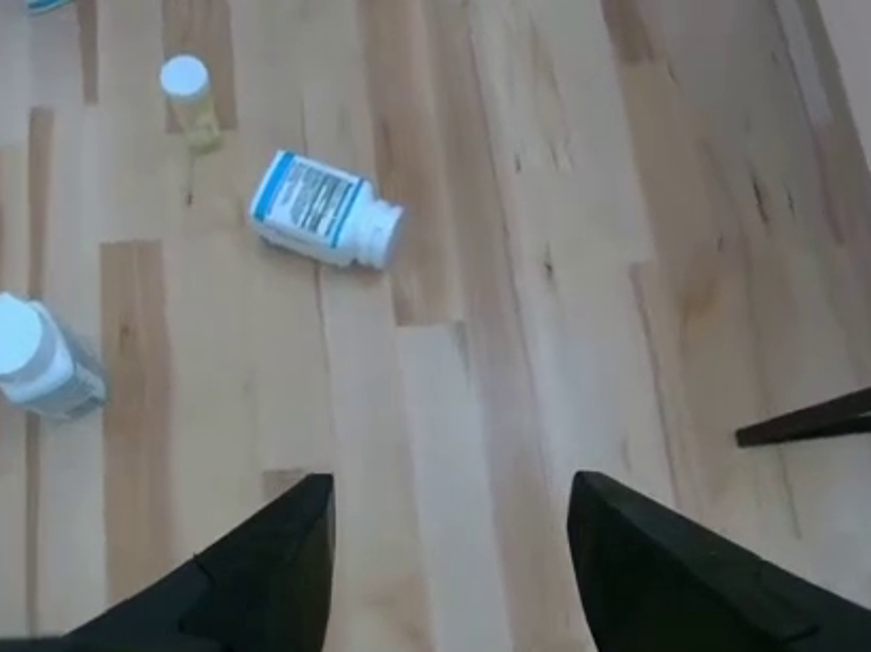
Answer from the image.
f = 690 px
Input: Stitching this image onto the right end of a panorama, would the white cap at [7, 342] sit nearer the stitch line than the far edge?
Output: yes
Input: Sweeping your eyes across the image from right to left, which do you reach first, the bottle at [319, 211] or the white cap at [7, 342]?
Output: the bottle
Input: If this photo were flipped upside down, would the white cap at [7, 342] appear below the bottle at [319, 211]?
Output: no
